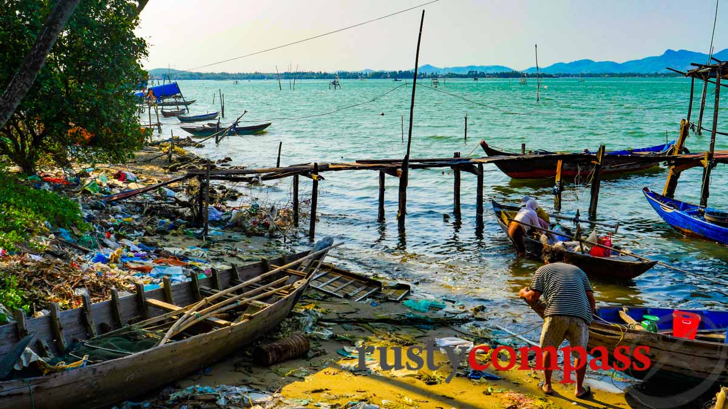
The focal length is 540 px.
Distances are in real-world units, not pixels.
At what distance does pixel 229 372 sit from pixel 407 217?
11946 mm

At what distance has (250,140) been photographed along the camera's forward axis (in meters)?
40.6

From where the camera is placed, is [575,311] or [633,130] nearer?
[575,311]

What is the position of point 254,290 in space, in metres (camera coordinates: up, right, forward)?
(-1.30, -1.65, 8.05)

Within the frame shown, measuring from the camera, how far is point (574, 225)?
56.3 ft

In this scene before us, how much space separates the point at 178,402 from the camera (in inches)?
232

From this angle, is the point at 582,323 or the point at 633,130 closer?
the point at 582,323

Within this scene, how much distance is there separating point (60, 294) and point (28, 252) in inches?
66.1

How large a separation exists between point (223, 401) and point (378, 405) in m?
1.74

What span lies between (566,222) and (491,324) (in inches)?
369

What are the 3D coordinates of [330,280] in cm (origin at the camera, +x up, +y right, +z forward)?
(-152, -66, 1066)

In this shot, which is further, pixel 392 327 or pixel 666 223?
pixel 666 223

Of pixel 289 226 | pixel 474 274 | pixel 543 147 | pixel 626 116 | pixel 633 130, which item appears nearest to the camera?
pixel 474 274

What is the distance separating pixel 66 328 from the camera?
6.37 m

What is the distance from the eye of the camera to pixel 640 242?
15.3 meters

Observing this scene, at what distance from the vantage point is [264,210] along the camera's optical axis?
15.5 meters

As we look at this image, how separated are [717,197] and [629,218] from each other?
6244mm

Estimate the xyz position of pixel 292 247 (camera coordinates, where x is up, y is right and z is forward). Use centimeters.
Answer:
(-112, -185, 1394)

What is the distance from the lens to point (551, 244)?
12.7 meters

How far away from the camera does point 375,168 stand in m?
15.7

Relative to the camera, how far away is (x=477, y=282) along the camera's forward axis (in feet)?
38.8

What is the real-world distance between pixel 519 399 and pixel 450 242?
8.82 metres

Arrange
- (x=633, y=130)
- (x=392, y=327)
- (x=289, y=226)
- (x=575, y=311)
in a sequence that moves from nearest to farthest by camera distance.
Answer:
(x=575, y=311) < (x=392, y=327) < (x=289, y=226) < (x=633, y=130)
